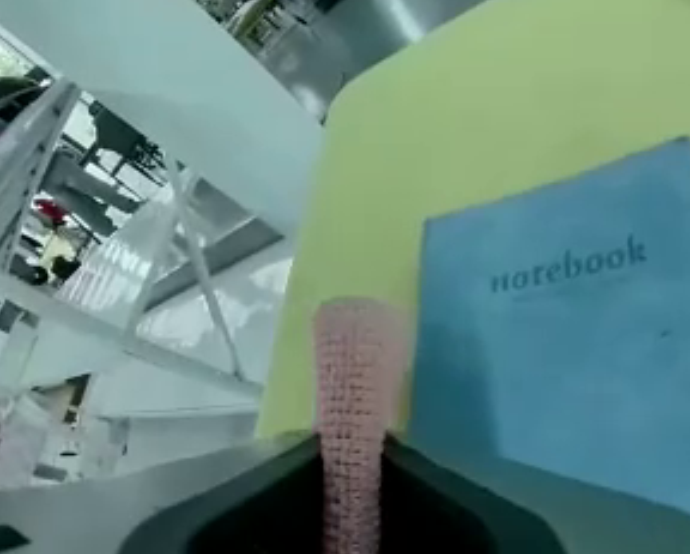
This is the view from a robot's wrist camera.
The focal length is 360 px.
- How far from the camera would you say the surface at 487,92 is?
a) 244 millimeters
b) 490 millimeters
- a)
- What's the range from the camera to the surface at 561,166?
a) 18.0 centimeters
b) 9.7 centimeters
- a)
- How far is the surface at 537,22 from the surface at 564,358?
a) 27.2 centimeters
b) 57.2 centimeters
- a)
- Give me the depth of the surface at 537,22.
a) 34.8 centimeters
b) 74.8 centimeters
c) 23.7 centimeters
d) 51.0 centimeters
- c)
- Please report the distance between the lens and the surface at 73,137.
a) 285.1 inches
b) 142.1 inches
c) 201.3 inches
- b)
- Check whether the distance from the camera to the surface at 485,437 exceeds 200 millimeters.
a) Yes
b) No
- b)
